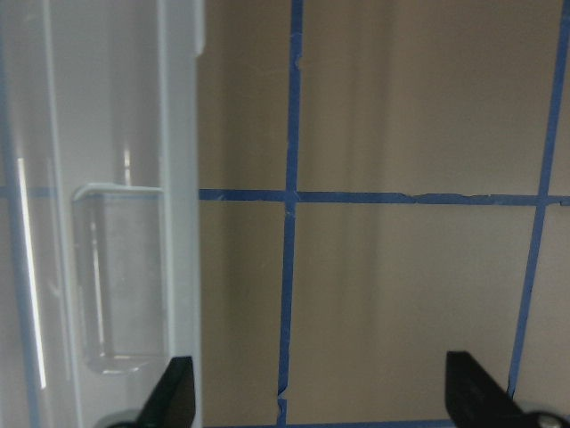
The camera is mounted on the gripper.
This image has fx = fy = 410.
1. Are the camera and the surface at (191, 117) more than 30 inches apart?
No
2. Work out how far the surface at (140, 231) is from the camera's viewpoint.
14.4 inches
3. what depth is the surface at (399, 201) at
14.9 inches
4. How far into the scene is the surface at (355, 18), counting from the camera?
13.5 inches
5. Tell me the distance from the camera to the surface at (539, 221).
15.5 inches
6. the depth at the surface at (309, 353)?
15.9 inches
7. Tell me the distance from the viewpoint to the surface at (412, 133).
14.4 inches
